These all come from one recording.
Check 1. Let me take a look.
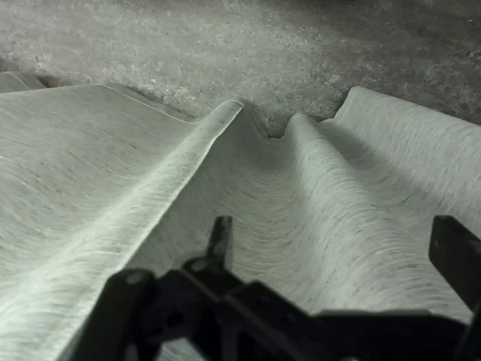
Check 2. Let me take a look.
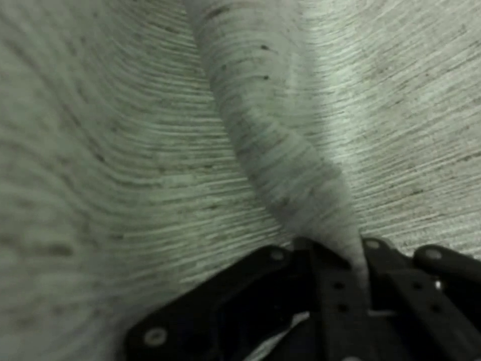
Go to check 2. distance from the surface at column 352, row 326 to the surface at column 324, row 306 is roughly nine millimetres
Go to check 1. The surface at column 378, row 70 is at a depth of one thousand one hundred eighty-nine millimetres.
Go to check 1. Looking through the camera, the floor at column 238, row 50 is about one thousand two hundred sixteen millimetres away.
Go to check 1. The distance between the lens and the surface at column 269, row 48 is one thousand two hundred four millimetres.
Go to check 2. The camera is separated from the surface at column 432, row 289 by ninety-three millimetres.
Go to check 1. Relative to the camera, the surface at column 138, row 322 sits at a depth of ninety-seven millimetres.
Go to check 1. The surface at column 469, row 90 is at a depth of one thousand one hundred seventy-four millimetres.
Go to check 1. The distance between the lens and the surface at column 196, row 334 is one hundred seventeen millimetres.
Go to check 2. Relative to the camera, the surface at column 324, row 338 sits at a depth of seventy-six millimetres.
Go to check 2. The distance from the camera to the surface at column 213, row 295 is one hundred one millimetres.
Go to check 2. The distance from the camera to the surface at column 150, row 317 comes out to ninety-four millimetres.
